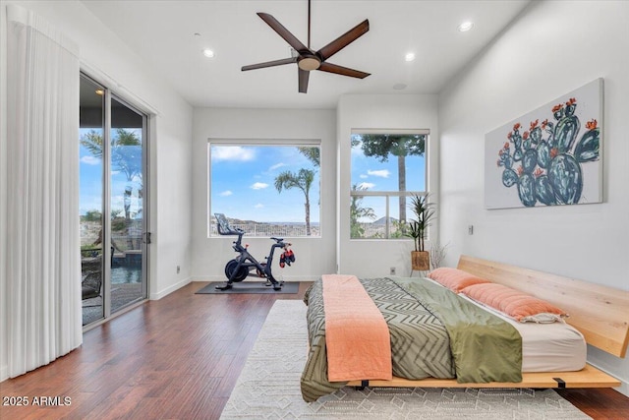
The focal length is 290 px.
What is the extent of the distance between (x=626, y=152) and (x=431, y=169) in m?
2.88

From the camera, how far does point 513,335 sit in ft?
6.32

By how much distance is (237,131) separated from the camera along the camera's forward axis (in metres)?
5.54

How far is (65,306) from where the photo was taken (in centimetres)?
249

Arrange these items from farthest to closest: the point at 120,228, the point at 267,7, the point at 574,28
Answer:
the point at 120,228
the point at 267,7
the point at 574,28

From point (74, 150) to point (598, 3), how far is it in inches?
173

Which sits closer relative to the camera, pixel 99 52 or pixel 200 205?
pixel 99 52

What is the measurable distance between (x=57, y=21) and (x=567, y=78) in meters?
4.39

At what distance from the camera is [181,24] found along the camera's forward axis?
122 inches

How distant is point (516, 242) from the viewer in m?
2.94

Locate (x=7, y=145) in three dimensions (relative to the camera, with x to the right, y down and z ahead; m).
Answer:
(-2.29, -0.48, 2.18)

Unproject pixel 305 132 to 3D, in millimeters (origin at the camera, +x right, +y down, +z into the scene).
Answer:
(-177, -1471, 5535)

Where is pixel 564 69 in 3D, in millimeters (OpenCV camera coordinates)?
(2077, -1167, 2426)

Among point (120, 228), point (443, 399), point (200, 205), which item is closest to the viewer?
point (443, 399)

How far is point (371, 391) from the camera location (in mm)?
2012

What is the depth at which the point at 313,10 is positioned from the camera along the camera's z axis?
287 centimetres

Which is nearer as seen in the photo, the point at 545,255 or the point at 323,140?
the point at 545,255

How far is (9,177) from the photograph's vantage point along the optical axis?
2.18 m

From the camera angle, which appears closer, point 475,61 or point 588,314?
point 588,314

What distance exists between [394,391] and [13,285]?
2870 millimetres

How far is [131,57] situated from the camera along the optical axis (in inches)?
142

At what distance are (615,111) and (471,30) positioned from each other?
177 cm

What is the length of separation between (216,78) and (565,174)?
4308 mm
